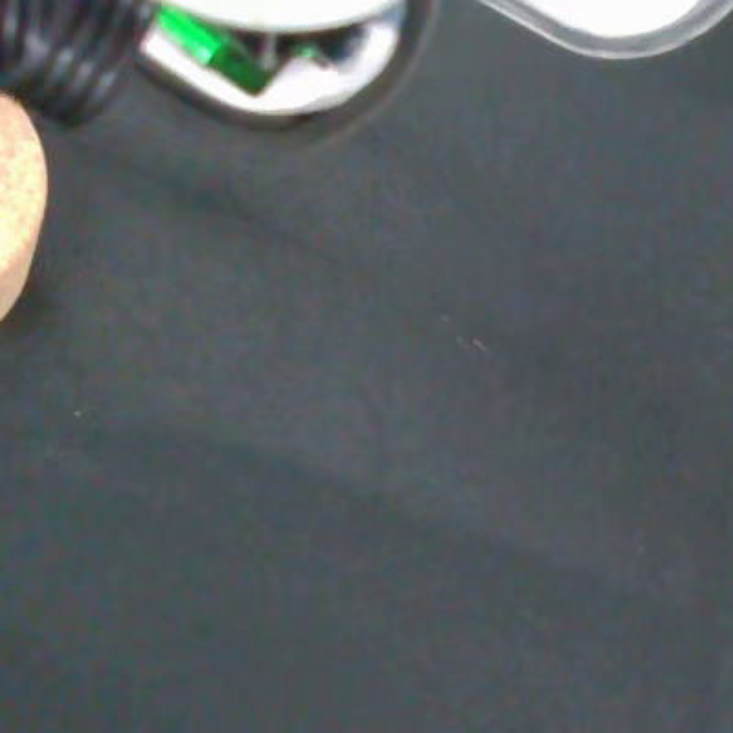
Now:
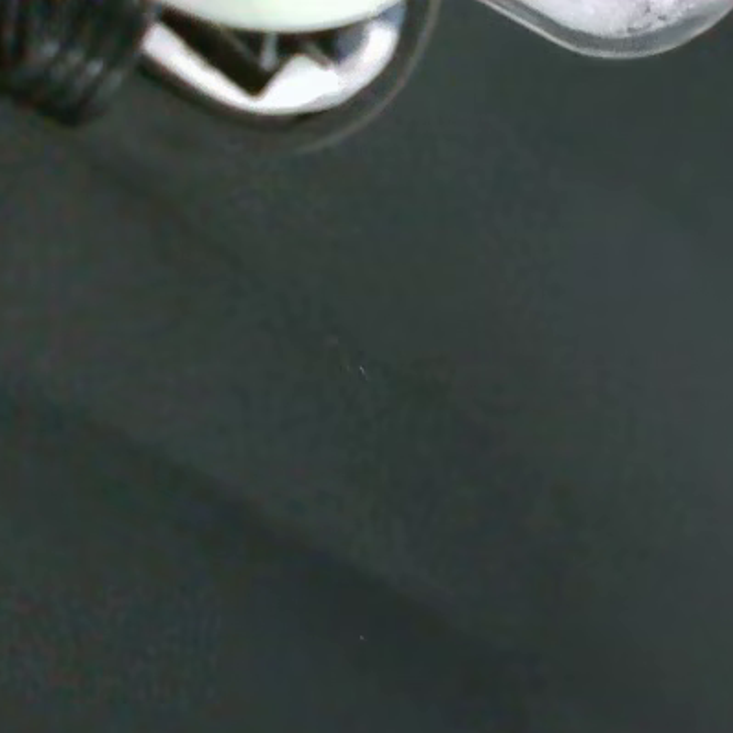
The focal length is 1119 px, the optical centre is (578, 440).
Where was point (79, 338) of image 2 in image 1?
[193, 362]
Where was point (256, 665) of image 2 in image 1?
[424, 657]
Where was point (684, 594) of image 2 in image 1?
out of view
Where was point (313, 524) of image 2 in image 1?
[456, 507]
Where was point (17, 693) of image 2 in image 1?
[193, 719]
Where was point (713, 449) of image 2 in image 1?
out of view
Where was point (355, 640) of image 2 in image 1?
[520, 616]
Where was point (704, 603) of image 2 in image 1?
out of view
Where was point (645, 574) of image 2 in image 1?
out of view
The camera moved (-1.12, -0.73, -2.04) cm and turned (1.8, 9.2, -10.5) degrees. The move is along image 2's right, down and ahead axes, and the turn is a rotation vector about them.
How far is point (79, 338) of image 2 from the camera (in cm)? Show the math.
In image 1: (193, 362)
Lens distortion: small
With the camera's turn undone = (193, 362) rotated by (-1.8, -9.2, 10.5) degrees = (0, 302)
Parallax in x = 0 - 79 = -79 px
Pixels from centre = 0 - 578 = -578 px
Depth = (focal length · move right - pixels from centre · move ahead) / parallax = (1119 · (-1.12) - (-578) · (-2.04)) / (-79) = (-1253.28 - 1179.12) / (-79) = -2432.4 / (-79) = 30.8 cm
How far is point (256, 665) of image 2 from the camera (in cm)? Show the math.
In image 1: (424, 657)
Lens distortion: small
With the camera's turn undone = (424, 657) rotated by (-1.8, -9.2, 10.5) degrees = (192, 653)
Parallax in x = 192 - 256 = -64 px
Pixels from centre = 192 - 578 = -386 px
Depth = (focal length · move right - pixels from centre · move ahead) / parallax = (1119 · (-1.12) - (-386) · (-2.04)) / (-64) = (-1253.28 - 787.44) / (-64) = -2040.72 / (-64) = 31.9 cm
